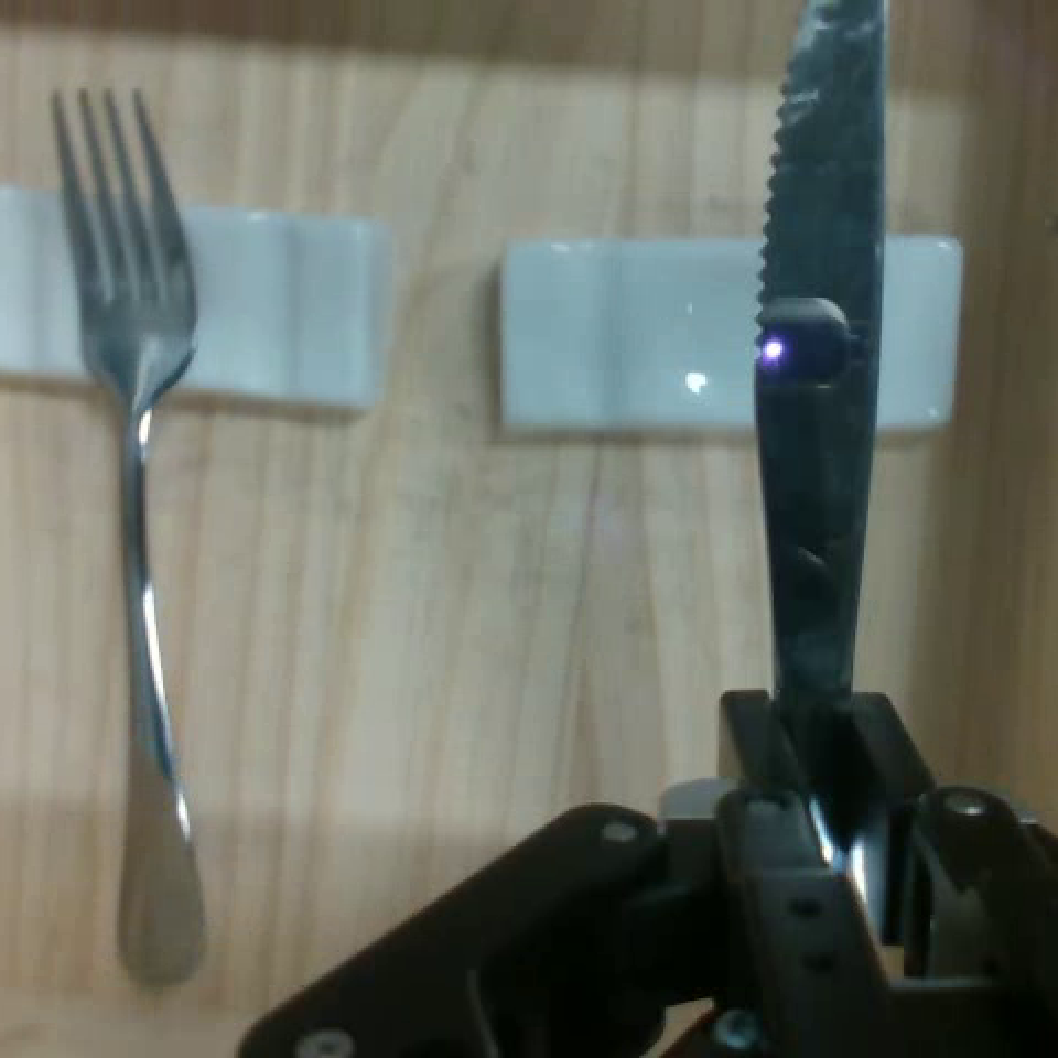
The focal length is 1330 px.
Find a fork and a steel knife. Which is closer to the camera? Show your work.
Fork: pixel (135, 552), depth ≈ 33.4 cm
Steel knife: pixel (827, 378), depth ≈ 16.1 cm
Comparison: 16.1 < 33.4
Answer: steel knife
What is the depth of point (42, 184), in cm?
33.7
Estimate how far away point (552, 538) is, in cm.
33.2
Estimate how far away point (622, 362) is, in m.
0.313
